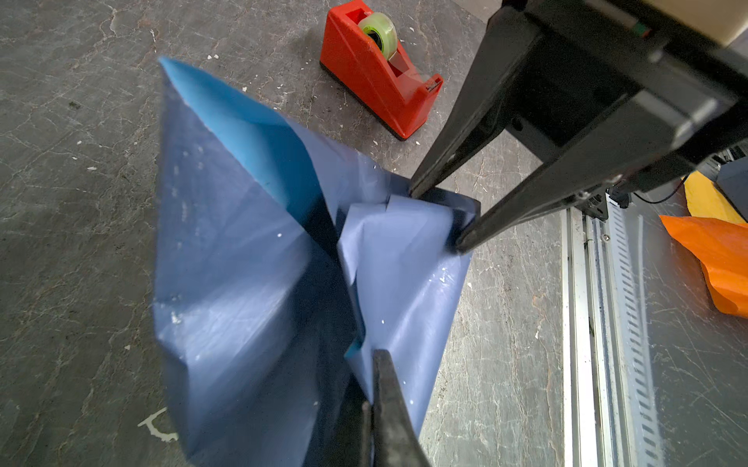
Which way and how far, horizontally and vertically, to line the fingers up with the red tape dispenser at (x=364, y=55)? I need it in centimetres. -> left by 0.9cm, then up by 11.3cm
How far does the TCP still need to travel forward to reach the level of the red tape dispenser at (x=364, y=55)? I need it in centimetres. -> 28.8cm
